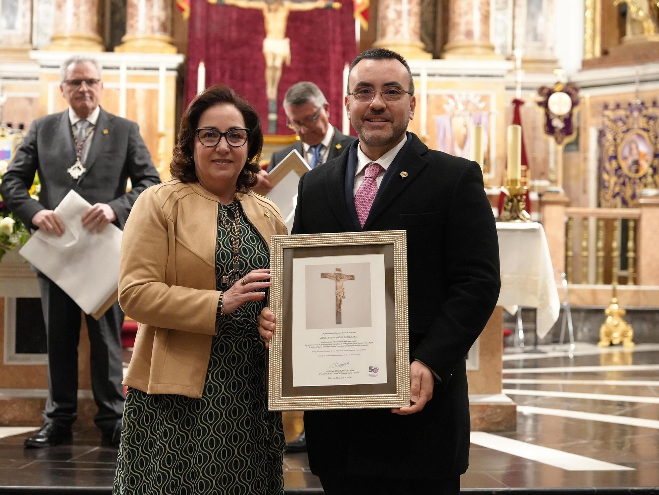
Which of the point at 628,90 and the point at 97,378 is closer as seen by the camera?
the point at 97,378

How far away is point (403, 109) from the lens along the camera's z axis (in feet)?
6.65

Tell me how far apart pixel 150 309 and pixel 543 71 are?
11.6 meters

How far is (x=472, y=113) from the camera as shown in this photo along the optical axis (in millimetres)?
11273

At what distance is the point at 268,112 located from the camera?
1156 centimetres

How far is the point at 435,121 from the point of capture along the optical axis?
36.8ft

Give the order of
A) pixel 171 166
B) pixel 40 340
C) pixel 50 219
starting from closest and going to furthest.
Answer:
pixel 171 166
pixel 50 219
pixel 40 340

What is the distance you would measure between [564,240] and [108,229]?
718 cm

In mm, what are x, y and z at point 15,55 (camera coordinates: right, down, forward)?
(-4998, -3047, 12311)

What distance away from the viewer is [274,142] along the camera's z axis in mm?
10705

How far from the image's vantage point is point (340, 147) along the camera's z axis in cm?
414

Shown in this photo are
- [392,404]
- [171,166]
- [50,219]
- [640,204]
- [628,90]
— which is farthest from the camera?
[628,90]

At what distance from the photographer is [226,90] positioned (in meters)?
2.25

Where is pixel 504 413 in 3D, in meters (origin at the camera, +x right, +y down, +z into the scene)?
(1.03, 0.98, 4.64)

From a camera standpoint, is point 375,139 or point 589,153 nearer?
point 375,139

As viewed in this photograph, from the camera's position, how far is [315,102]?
4.02m

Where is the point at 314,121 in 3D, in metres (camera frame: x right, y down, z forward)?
(-0.08, -0.65, 4.07)

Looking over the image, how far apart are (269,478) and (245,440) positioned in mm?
166

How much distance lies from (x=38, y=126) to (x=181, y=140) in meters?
2.27

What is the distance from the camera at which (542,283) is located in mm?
4645

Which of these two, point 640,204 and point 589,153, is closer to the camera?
point 640,204

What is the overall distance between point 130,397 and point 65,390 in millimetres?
2068

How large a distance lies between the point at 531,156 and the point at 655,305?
3.69m
